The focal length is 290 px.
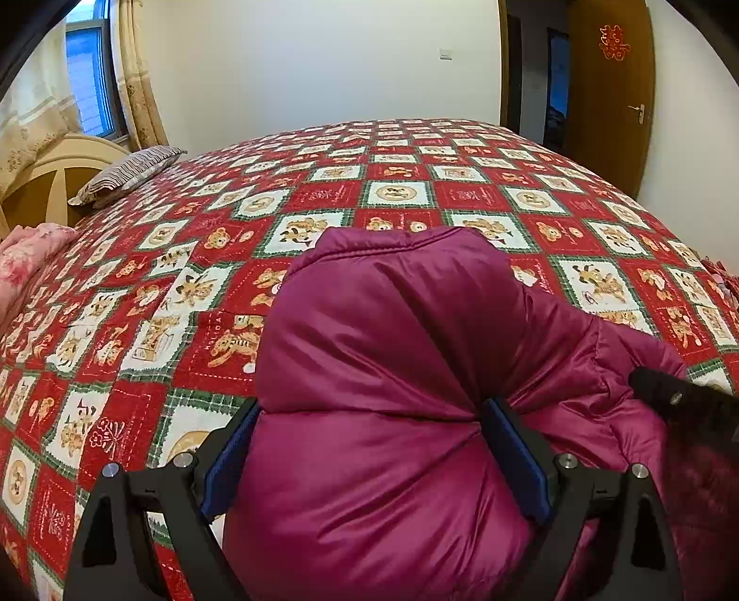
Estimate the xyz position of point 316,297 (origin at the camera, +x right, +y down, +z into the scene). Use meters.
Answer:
(-0.018, -0.001, 0.098)

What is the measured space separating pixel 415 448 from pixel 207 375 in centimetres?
14.9

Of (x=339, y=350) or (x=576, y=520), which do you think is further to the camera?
(x=339, y=350)

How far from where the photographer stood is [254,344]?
0.188m

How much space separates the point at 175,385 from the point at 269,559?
148 mm

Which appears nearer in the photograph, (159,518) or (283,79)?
(159,518)

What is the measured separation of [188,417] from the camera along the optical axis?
144mm

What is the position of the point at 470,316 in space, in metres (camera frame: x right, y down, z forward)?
(0.035, 0.005, 0.096)

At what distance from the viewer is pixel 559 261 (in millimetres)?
234

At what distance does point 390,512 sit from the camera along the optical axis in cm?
6.7

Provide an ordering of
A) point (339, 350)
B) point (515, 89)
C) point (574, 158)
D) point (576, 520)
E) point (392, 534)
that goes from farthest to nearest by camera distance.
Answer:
1. point (515, 89)
2. point (574, 158)
3. point (339, 350)
4. point (392, 534)
5. point (576, 520)

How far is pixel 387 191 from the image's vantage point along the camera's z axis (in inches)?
14.57

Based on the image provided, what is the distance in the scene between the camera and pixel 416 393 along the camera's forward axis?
9.4 centimetres

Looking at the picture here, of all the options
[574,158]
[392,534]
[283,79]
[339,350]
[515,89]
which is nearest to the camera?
[392,534]

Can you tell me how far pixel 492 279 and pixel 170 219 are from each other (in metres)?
0.537

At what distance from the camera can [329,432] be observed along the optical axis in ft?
0.269

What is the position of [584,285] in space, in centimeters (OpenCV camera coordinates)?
(19.0, -1.6, 20.7)

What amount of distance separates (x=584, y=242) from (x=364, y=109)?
6.431ft

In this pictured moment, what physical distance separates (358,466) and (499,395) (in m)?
0.065

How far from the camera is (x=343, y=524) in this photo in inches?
2.47

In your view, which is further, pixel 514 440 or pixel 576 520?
pixel 514 440

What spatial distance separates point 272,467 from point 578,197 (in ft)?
1.651

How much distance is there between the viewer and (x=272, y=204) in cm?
37.7
